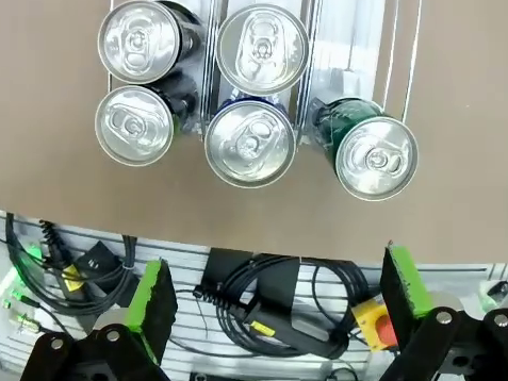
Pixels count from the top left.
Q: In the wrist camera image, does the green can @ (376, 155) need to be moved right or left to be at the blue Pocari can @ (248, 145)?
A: Left.
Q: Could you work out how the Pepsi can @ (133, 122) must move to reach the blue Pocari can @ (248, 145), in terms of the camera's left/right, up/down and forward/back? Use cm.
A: Right 7.1 centimeters, then down 1.5 centimeters, then back 1.5 centimeters.
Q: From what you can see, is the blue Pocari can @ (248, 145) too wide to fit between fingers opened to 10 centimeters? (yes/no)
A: No.
